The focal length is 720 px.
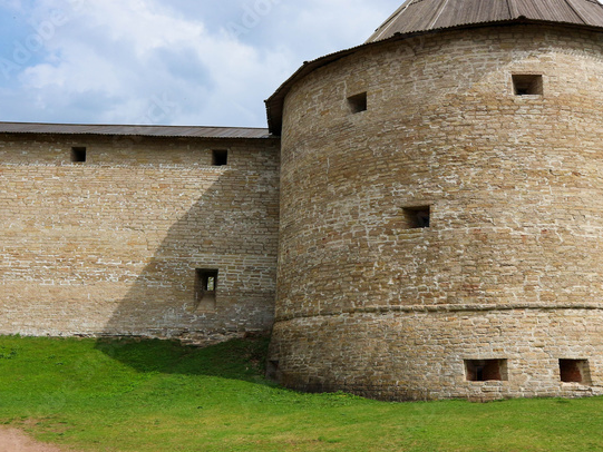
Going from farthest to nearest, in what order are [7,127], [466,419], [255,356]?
[7,127] > [255,356] > [466,419]

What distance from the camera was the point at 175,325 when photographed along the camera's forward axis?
1847 cm

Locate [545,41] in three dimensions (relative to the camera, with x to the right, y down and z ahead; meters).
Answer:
(4.68, -3.54, 13.28)

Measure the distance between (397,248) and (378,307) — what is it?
1.13 metres

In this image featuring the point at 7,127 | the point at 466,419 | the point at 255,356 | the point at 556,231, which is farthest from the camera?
the point at 7,127

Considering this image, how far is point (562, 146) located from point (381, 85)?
373cm

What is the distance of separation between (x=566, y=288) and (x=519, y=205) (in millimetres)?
1662

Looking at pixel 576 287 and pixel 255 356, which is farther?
pixel 255 356

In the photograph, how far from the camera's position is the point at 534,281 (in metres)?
12.1

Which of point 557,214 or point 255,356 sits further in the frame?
point 255,356

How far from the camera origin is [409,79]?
13789 millimetres

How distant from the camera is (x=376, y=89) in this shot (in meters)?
14.2

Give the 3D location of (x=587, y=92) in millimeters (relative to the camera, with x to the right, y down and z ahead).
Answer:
(5407, -2514, 13055)

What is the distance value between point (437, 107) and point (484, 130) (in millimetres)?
1009

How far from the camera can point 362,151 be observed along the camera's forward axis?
14008 mm

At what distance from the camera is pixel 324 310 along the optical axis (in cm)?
1386

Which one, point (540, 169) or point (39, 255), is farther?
point (39, 255)

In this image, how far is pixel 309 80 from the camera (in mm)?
15775

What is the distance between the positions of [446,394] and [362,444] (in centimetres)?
299

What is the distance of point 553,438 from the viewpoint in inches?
360

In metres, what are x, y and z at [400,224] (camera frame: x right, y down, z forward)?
(1.86, -0.03, 13.22)

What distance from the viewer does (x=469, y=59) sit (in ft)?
43.9

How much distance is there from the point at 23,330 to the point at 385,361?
34.6 feet
